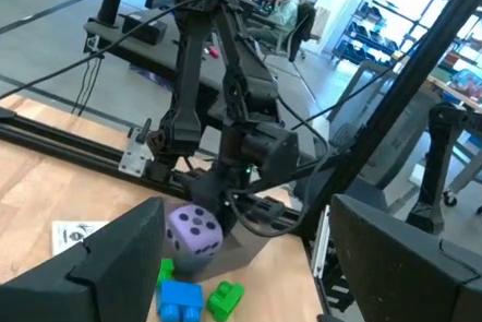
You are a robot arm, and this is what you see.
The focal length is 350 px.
Distance of the purple die from the lens?
a: 15.6 in
b: 22.3 in
b: 22.3 in
I'm about to grab the purple die. How wide is it?
a: 5.7 in
b: 3.3 in
b: 3.3 in
